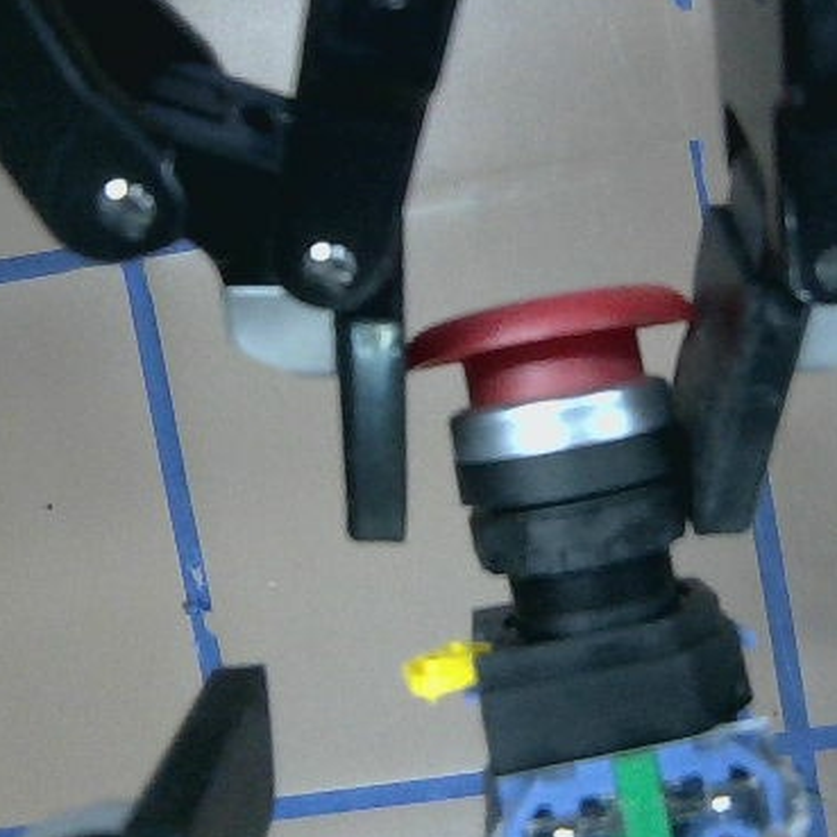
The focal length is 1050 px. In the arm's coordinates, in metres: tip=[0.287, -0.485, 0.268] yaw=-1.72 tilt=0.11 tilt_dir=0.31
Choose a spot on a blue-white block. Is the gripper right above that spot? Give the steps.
Blue-white block: pixel (649, 808)
Going straight down, the gripper lands at: (583, 683)
Error right in the image ≈ 0.007 m
Error up in the image ≈ -0.002 m
Image right, in the arm's axes = (cos(yaw), sin(yaw)) = (cos(-1.72), sin(-1.72)) = (-0.149, -0.989)
Image up, in the arm's axes = (-sin(yaw), cos(yaw)) = (0.989, -0.149)
Move = error right × image right + error up × image up = 0.007 × (-0.149, -0.989) + (-0.002) × (0.989, -0.149) = (-0.003, -0.007) m
Target = tip + move = (0.287, -0.485) + (-0.003, -0.007) = (0.284, -0.492) m
Distance to move = √((-0.003)² + (-0.007)²) = 0.008 m
Lined up (within 0.02 m)? 0.008 < 0.02, so yes
